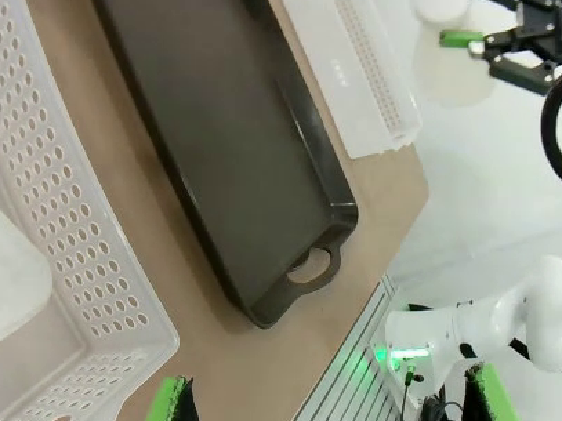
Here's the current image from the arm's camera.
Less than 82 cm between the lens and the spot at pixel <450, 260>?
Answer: No
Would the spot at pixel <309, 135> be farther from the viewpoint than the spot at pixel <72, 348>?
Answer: Yes
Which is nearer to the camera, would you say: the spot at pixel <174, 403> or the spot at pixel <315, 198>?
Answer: The spot at pixel <174, 403>
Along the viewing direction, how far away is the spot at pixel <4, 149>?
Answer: 28.0 cm
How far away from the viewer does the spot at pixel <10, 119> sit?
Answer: 27.0 cm
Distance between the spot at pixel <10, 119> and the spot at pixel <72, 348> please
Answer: 14.9 cm
